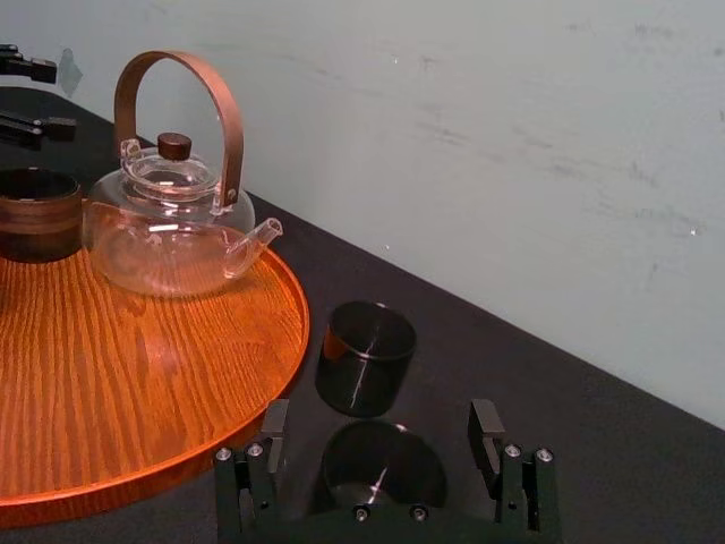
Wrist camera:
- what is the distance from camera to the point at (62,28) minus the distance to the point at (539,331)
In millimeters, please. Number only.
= 238
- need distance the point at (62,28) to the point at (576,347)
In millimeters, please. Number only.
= 898
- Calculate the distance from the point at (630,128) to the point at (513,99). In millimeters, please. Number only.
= 105
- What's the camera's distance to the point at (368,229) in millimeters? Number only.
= 550
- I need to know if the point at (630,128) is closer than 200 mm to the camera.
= Nope
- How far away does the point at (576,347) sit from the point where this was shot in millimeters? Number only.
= 470
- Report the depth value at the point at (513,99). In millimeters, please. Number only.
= 421
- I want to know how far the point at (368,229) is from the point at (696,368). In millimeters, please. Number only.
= 367
